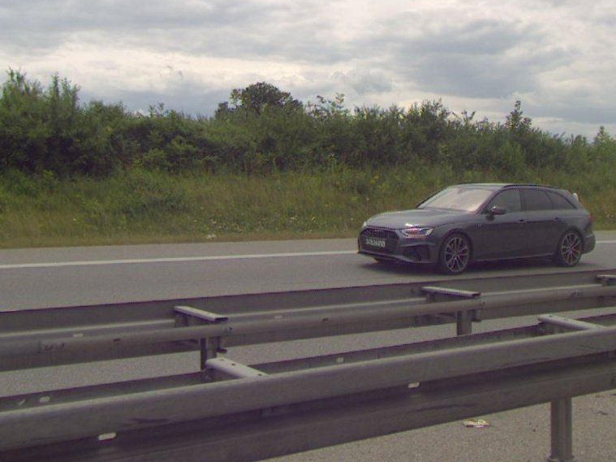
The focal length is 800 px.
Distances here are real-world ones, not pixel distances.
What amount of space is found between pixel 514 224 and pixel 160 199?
1030 cm

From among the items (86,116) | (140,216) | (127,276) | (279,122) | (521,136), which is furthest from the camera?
(521,136)

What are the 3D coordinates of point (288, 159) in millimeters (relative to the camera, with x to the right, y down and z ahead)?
(-667, -2272, 26258)

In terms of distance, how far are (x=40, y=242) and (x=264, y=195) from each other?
976cm

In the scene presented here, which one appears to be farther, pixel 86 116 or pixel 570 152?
pixel 570 152

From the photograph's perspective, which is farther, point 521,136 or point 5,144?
point 521,136

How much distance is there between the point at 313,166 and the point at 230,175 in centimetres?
348

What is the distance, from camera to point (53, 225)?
18543mm

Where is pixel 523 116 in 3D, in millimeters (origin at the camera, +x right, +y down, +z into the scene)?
(8769, -4549, 33329)

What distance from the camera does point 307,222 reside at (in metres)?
19.1

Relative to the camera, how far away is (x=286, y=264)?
1280 centimetres

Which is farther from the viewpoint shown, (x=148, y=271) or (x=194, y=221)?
(x=194, y=221)

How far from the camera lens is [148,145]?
2360 centimetres

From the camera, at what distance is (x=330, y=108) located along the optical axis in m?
28.4

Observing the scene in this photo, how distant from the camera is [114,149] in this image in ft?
75.3

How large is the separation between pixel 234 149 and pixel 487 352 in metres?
21.9

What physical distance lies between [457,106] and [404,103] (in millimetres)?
2056

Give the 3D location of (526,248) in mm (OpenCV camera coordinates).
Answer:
(3726, 271, 14170)

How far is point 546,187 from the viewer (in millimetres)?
30983

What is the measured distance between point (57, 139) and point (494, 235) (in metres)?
12.8

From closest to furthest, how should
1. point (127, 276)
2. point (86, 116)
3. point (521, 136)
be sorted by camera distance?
point (127, 276) < point (86, 116) < point (521, 136)

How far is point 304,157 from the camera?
26.7 m

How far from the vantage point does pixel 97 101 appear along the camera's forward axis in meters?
23.7
